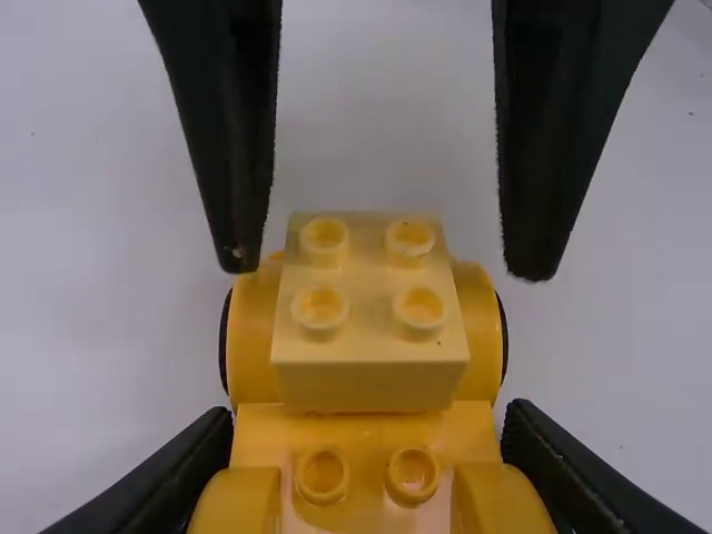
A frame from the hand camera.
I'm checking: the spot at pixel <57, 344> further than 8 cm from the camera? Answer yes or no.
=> Yes.
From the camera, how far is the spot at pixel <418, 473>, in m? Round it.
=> 0.08 m.
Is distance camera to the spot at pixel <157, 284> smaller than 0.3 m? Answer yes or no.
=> Yes.
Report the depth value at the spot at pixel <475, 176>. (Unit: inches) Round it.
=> 7 in.
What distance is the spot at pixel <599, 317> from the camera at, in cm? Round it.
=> 13 cm.
